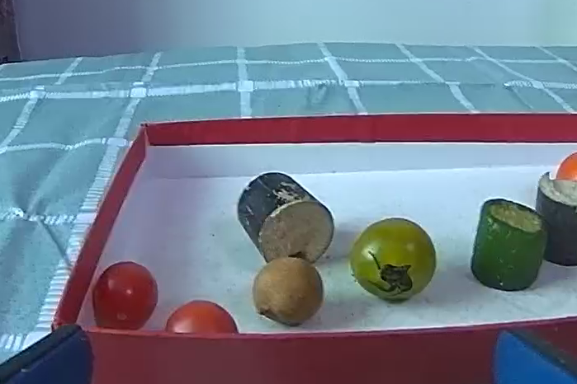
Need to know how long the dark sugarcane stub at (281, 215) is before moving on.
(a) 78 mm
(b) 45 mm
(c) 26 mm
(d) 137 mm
b
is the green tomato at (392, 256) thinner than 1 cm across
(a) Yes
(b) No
b
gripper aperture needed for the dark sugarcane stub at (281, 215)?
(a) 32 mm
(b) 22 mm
a
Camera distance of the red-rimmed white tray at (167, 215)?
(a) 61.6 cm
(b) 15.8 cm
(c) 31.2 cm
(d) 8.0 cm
c
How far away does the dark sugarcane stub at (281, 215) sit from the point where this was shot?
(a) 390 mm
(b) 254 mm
b
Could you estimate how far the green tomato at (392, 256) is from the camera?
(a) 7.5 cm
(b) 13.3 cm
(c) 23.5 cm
c
